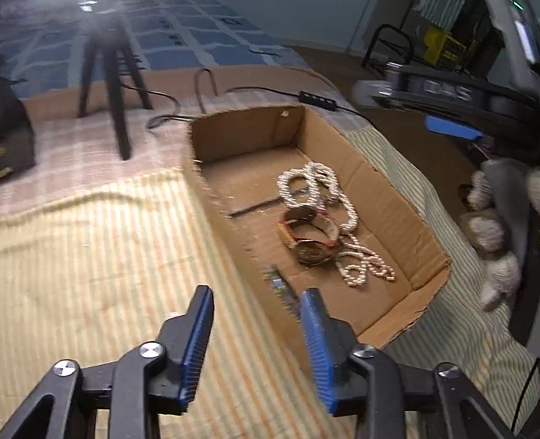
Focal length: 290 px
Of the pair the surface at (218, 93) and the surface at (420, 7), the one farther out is the surface at (420, 7).
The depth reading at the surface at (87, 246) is 23 cm.
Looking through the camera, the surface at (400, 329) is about 19 cm away.
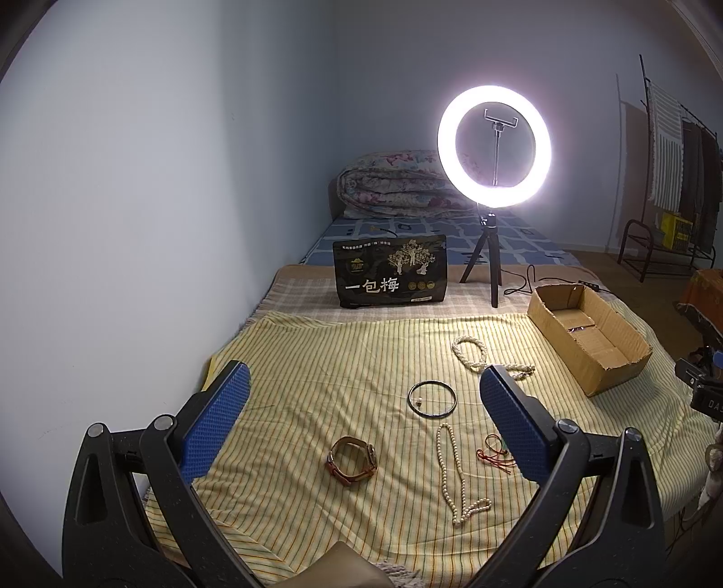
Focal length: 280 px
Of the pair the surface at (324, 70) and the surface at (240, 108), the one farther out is the surface at (324, 70).
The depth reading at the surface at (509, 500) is 21 cm.
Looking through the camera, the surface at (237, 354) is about 46 cm away.
